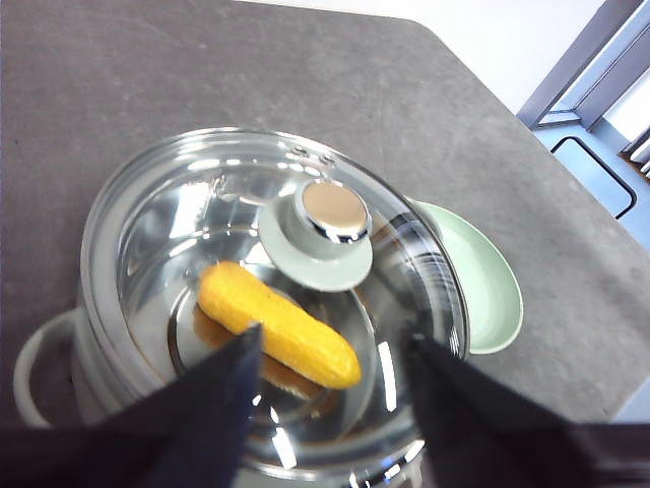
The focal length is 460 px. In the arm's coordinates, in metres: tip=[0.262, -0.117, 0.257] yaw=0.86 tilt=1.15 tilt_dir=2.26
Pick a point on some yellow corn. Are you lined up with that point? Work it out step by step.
Yellow corn: pixel (277, 323)
Where the gripper would land if it went straight down: (244, 468)
Offset right in the image: about 0.016 m
Offset up in the image: about 0.103 m
Image right, in the arm's axes = (cos(yaw), sin(yaw)) = (cos(0.86), sin(0.86)) = (0.652, 0.758)
Image up, in the arm's axes = (-sin(yaw), cos(yaw)) = (-0.758, 0.652)
Move = offset right * image right + offset up * image up = 0.016 * (0.652, 0.758) + 0.103 * (-0.758, 0.652) = (-0.068, 0.079) m
New position = tip + move = (0.262, -0.117) + (-0.068, 0.079) = (0.194, -0.038) m
Length of the move = sqrt((-0.068)^2 + 0.079^2) = 0.104 m
Lined up (within 0.02 m)? 0.104 >= 0.02, so no
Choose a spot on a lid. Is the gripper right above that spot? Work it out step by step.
Lid: pixel (295, 256)
Where the gripper would land if it went straight down: (244, 468)
Offset right in the image: about 0.006 m
Offset up in the image: about 0.097 m
Image right, in the arm's axes = (cos(yaw), sin(yaw)) = (cos(0.86), sin(0.86)) = (0.652, 0.758)
Image up, in the arm's axes = (-sin(yaw), cos(yaw)) = (-0.758, 0.652)
Move = offset right * image right + offset up * image up = 0.006 * (0.652, 0.758) + 0.097 * (-0.758, 0.652) = (-0.070, 0.068) m
New position = tip + move = (0.262, -0.117) + (-0.070, 0.068) = (0.192, -0.049) m
Length of the move = sqrt((-0.070)^2 + 0.068^2) = 0.098 m
Lined up (within 0.02 m)? 0.098 >= 0.02, so no
